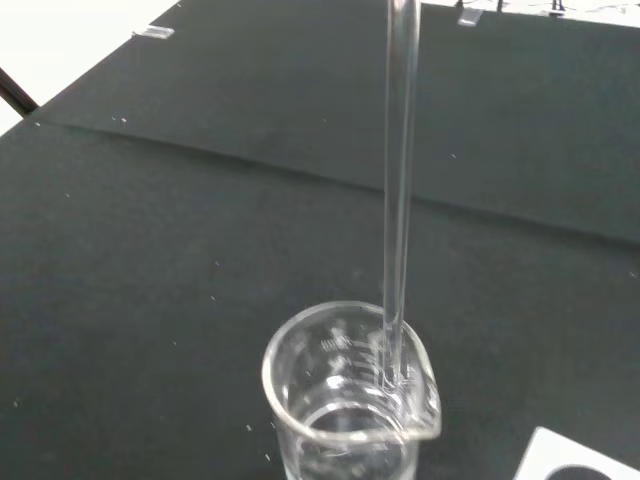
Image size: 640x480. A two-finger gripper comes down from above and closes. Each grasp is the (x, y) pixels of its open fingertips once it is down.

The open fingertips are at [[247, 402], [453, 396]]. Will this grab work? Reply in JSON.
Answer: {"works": true}

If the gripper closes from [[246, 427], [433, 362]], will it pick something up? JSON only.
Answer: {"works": true}

